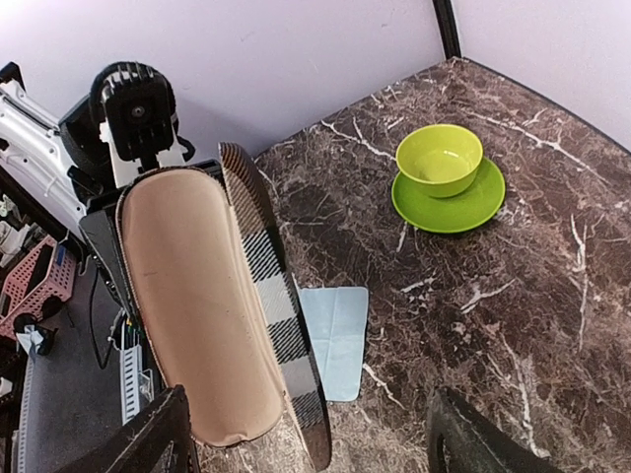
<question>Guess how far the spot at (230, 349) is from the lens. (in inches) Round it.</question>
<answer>Roughly 7in.</answer>
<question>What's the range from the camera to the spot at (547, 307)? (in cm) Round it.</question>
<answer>Roughly 28cm.</answer>
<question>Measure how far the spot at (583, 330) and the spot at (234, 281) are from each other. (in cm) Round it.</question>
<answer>Roughly 33cm.</answer>
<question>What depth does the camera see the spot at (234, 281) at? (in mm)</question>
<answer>Roughly 168mm.</answer>
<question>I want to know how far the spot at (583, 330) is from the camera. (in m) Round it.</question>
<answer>Roughly 0.25m.</answer>
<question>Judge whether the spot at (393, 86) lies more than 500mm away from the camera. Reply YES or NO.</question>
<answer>YES.</answer>
